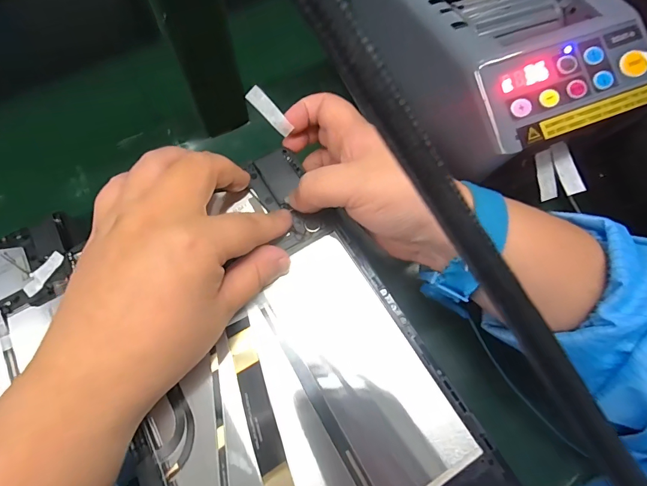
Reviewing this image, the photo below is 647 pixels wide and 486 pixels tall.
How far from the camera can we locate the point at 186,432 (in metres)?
0.180

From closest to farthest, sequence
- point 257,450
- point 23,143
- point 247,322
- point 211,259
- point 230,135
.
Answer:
point 211,259 < point 257,450 < point 247,322 < point 230,135 < point 23,143

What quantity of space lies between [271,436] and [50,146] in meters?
1.224

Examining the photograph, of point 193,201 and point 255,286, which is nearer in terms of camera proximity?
point 193,201

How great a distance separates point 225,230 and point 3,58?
1.142 metres

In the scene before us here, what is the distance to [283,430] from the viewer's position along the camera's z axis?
185mm

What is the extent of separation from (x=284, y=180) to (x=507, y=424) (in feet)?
0.719

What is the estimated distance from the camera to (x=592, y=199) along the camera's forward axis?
30.7cm

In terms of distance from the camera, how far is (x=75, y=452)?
0.135 m

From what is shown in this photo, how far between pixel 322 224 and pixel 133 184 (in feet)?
0.340

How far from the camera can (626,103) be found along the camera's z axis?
20.7cm

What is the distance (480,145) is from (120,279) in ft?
0.624

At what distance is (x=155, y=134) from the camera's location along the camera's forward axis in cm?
32.3

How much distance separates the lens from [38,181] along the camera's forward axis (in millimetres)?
1008

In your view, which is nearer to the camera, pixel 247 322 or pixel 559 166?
pixel 247 322

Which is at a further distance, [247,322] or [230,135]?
[230,135]

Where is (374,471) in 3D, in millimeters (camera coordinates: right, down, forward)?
(22, 106, 185)

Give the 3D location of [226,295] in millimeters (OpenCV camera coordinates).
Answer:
(-48, 24, 176)

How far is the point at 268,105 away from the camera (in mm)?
224

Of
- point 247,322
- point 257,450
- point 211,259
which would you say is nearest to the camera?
point 211,259

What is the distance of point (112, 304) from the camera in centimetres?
14.5

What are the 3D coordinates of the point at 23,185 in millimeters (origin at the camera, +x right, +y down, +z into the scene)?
(-856, -165, 967)
